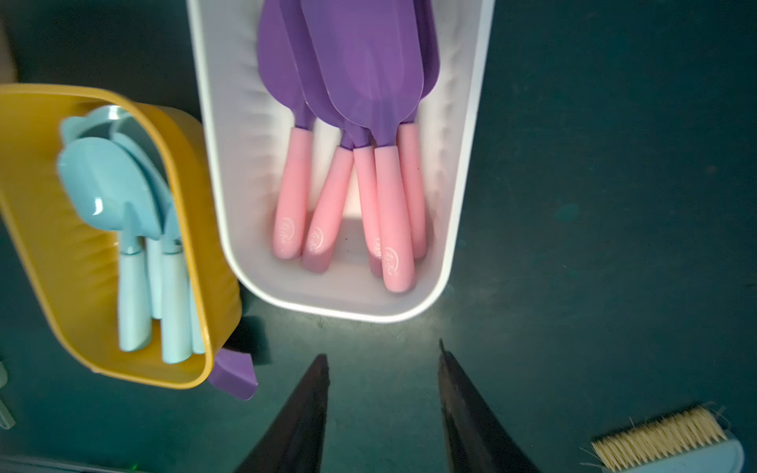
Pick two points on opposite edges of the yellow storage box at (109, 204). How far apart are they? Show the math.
Actual size ~ 24.1 cm
Opposite edges: (83, 87), (151, 384)
Apparent size = sqrt((151 - 83)**2 + (384 - 87)**2) = 305 px
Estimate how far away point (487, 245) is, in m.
0.235
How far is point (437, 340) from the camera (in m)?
0.273
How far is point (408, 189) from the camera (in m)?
0.205
